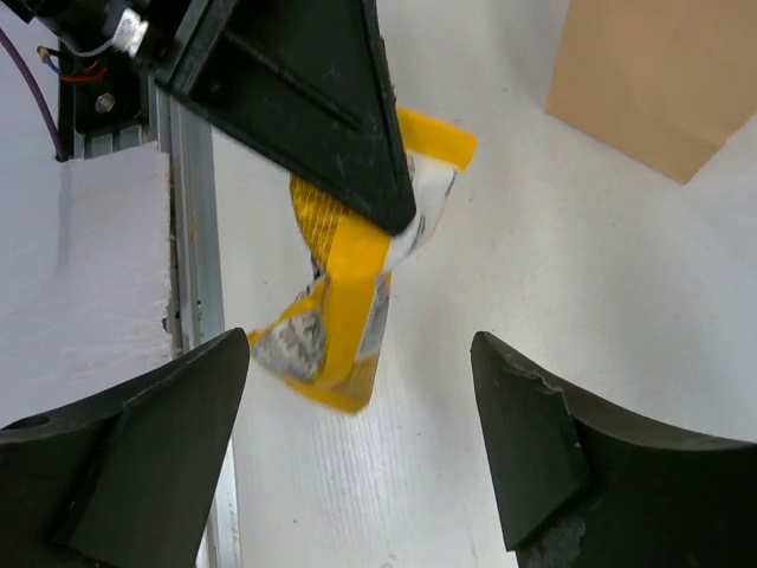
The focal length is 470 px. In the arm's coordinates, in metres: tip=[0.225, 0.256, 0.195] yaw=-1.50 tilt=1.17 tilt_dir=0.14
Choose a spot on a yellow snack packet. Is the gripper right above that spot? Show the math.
Yellow snack packet: pixel (322, 348)
Going straight down, the gripper lands at: (411, 385)
Offset right in the image ≈ -0.020 m
Offset up in the image ≈ 0.002 m
Image right, in the arm's axes = (cos(yaw), sin(yaw)) = (cos(-1.50), sin(-1.50)) = (0.071, -0.997)
Image up, in the arm's axes = (-sin(yaw), cos(yaw)) = (0.997, 0.071)
Move = offset right × image right + offset up × image up = -0.020 × (0.071, -0.997) + 0.002 × (0.997, 0.071) = (0.001, 0.020) m
New position = tip + move = (0.225, 0.256) + (0.001, 0.020) = (0.226, 0.276) m
Distance to move = √(0.001² + 0.020²) = 0.02002 m
Lined up (within 0.02 m)? 0.02002 ≥ 0.02, so no
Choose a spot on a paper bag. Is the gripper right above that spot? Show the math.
Paper bag: pixel (655, 76)
Going straight down, the gripper lands at: (411, 385)
Offset right in the image ≈ 0.148 m
Offset up in the image ≈ 0.162 m
Image right, in the arm's axes = (cos(yaw), sin(yaw)) = (cos(-1.50), sin(-1.50)) = (0.071, -0.997)
Image up, in the arm's axes = (-sin(yaw), cos(yaw)) = (0.997, 0.071)
Move = offset right × image right + offset up × image up = 0.148 × (0.071, -0.997) + 0.162 × (0.997, 0.071) = (0.172, -0.136) m
New position = tip + move = (0.225, 0.256) + (0.172, -0.136) = (0.397, 0.120) m
Distance to move = √(0.172² + (-0.136)²) = 0.219 m
Lined up (within 0.02 m)? 0.219 ≥ 0.02, so no
